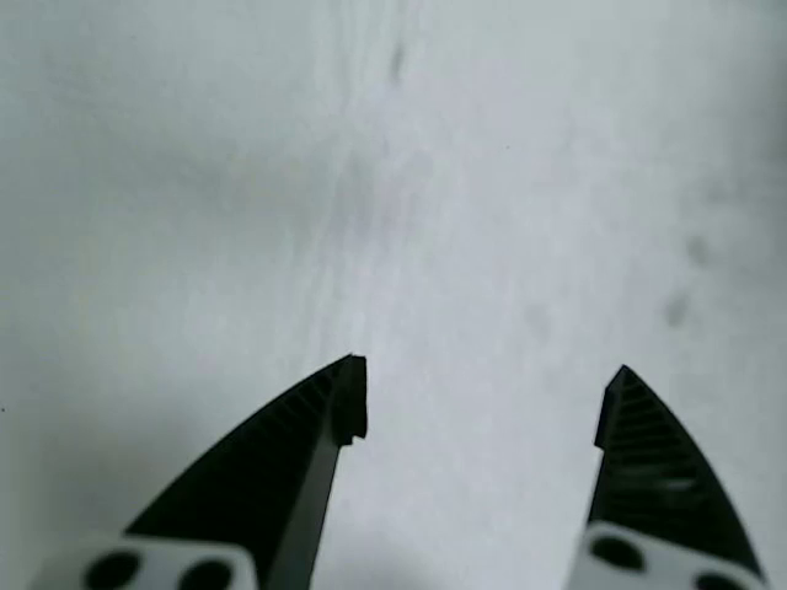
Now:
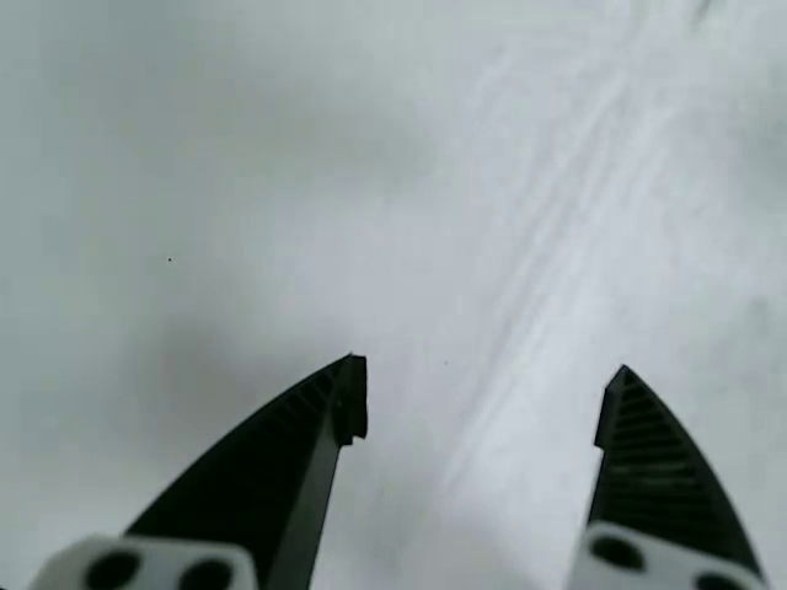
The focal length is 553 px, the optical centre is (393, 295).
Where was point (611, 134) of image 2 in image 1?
[357, 198]
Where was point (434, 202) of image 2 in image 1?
[223, 297]
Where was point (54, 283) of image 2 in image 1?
out of view
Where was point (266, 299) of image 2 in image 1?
[101, 424]
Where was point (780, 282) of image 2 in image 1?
[546, 287]
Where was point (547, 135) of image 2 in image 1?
[303, 213]
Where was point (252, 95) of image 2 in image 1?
[36, 246]
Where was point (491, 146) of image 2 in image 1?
[257, 236]
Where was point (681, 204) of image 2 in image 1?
[437, 243]
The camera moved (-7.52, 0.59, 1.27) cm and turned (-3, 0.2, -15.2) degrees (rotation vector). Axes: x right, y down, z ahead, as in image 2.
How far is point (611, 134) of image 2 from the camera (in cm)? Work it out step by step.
Match in image 1: (357, 198)
Lens distortion: small
Corrected for the turn = (357, 198) rotated by (3, -0.2, 15.2) degrees = (386, 162)
Disparity in x = 386 - 611 = -225 px
Pixels from centre = 386 - 393 = -7 px
Depth = (focal length * move right - pixels from centre * move ahead) / disparity = (553 * (-7.52) - (-7) * 1.27) / (-225) = (-4158.56 - (-8.89)) / (-225) = -4149.67 / (-225) = 18.4 cm
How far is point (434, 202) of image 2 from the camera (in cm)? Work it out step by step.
Match in image 1: (223, 297)
Lens distortion: small
Corrected for the turn = (223, 297) rotated by (3, -0.2, 15.2) degrees = (230, 223)
Disparity in x = 230 - 434 = -204 px
Pixels from centre = 230 - 393 = -163 px
Depth = (focal length * move right - pixels from centre * move ahead) / disparity = (553 * (-7.52) - (-163) * 1.27) / (-204) = (-4158.56 - (-207.01)) / (-204) = -3951.55 / (-204) = 19.4 cm
